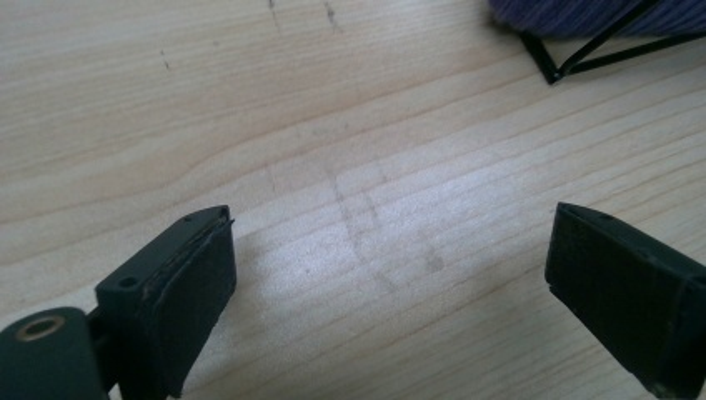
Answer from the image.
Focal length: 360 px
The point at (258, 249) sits 0.12 m from the camera.
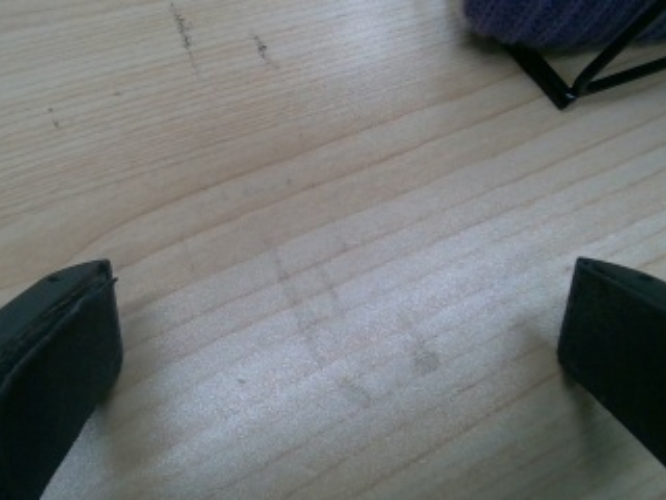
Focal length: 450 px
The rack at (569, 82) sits 0.14 m from the camera.
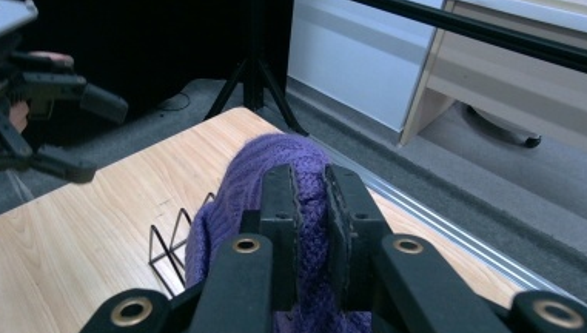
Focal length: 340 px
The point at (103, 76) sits 1.40 m from the camera.
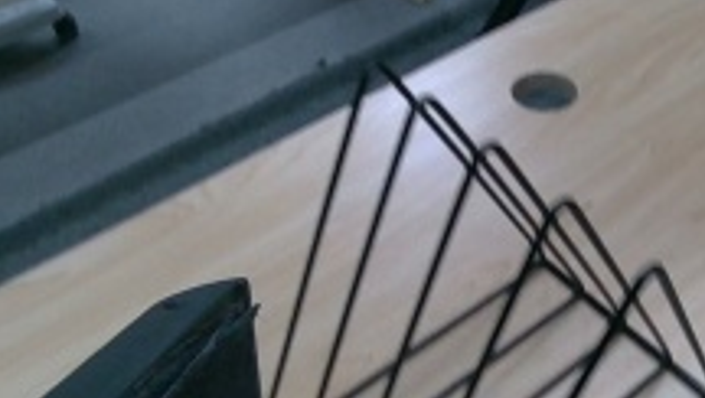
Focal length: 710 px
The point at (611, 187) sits 0.44 m from the camera.
